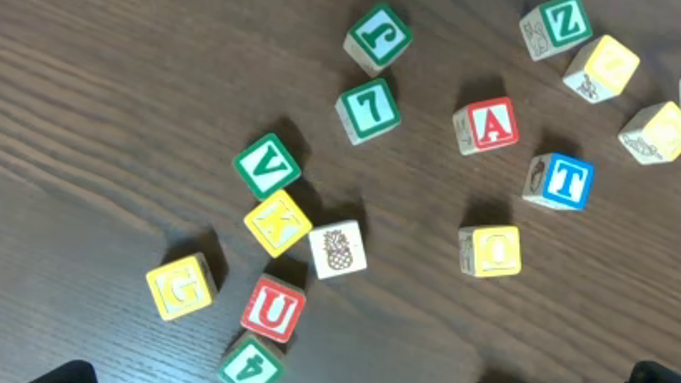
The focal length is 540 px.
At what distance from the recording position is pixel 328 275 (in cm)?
32.4

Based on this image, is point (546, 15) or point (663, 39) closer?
point (546, 15)

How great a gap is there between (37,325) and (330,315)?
0.180 m

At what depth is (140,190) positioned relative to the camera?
34.4 cm

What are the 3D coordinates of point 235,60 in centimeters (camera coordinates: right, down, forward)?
(-6.8, -8.4, 35.4)

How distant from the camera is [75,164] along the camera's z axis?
341 mm

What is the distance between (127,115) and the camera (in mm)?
345

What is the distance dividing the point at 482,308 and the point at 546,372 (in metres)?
0.065

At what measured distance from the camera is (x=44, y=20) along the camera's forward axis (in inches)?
13.50

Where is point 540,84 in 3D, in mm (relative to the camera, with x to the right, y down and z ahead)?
(139, -75, 373)

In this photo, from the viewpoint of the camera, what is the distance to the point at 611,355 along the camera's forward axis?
37.0 centimetres

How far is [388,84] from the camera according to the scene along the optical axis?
36.3 centimetres

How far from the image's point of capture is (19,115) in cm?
33.9

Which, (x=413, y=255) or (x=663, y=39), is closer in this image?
(x=413, y=255)

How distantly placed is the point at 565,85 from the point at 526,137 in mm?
47

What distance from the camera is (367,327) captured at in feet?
1.163

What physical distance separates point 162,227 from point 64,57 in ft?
0.401

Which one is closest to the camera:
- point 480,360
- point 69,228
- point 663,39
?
point 69,228

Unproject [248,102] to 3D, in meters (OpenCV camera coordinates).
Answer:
(-0.059, -0.057, 0.353)

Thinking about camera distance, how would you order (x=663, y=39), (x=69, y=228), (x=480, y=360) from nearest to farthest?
1. (x=69, y=228)
2. (x=480, y=360)
3. (x=663, y=39)

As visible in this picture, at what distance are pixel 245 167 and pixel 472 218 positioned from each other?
155 millimetres

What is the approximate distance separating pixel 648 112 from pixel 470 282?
167mm

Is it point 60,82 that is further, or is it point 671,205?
point 671,205
